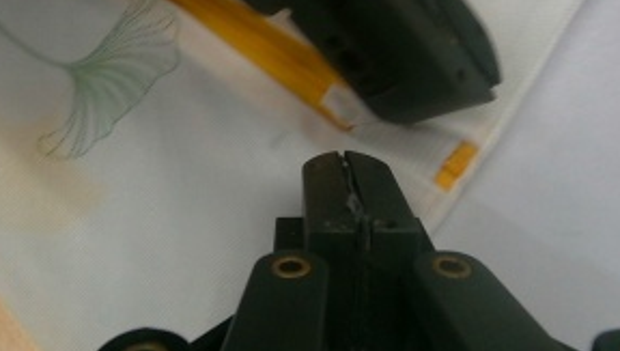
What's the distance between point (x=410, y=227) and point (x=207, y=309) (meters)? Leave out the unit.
0.068
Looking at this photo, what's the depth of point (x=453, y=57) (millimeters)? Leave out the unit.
91
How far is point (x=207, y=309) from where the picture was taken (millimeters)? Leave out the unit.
118
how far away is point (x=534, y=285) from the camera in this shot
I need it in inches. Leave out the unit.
4.0
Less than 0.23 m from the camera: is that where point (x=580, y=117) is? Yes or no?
Yes
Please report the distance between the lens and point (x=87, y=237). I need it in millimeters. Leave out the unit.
130
